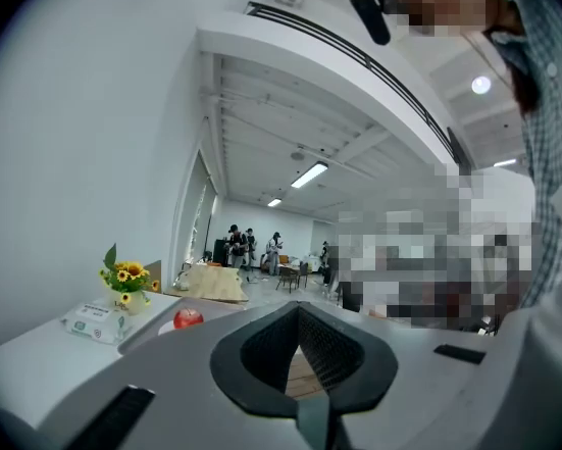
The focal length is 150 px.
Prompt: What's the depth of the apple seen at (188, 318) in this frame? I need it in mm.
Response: 322 millimetres

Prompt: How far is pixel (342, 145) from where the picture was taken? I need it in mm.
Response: 2056 millimetres

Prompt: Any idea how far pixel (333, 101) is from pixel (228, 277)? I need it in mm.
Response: 2512 millimetres

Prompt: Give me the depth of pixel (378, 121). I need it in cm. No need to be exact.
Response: 119 centimetres

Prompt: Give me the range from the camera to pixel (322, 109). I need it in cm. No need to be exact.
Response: 151 centimetres

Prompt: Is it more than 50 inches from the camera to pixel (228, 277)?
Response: Yep

